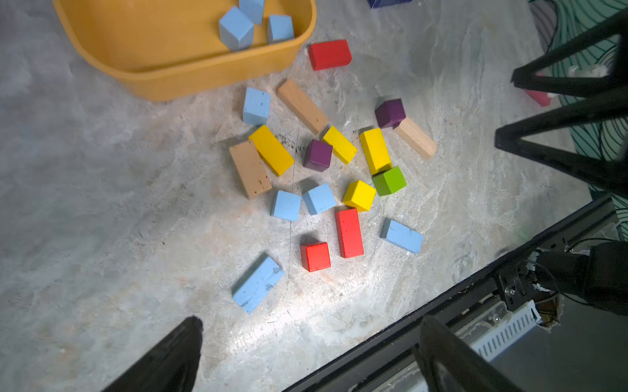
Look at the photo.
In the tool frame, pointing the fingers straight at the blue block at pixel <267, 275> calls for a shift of 2 inches to the left and 4 inches down.
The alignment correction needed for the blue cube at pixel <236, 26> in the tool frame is 3 inches to the left and 6 inches up.
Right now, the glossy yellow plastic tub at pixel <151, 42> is 13 inches from the gripper tips.
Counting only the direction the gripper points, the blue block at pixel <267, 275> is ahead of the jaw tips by 5 inches.
